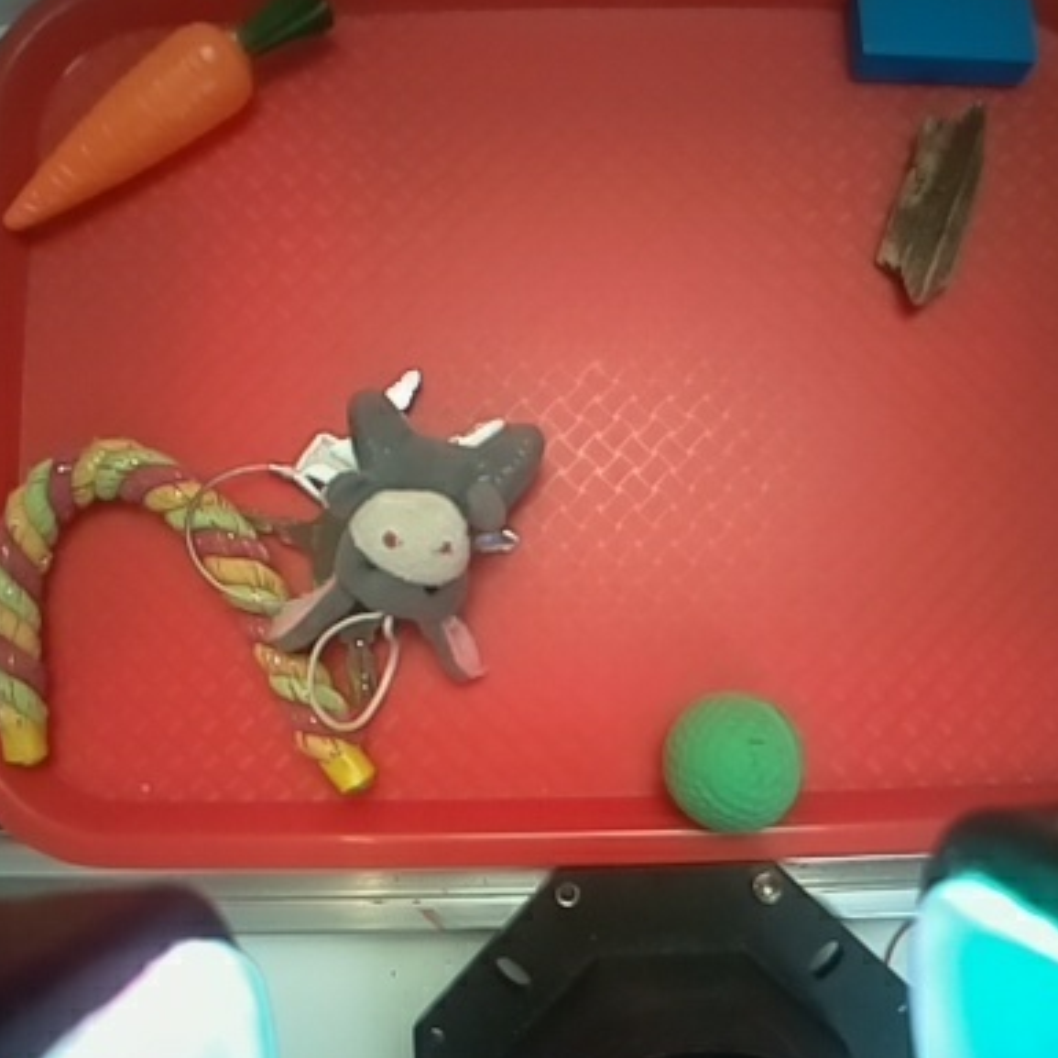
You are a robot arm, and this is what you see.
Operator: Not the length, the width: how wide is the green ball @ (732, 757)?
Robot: 4.0 cm
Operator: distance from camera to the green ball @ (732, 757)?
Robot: 25.6 cm
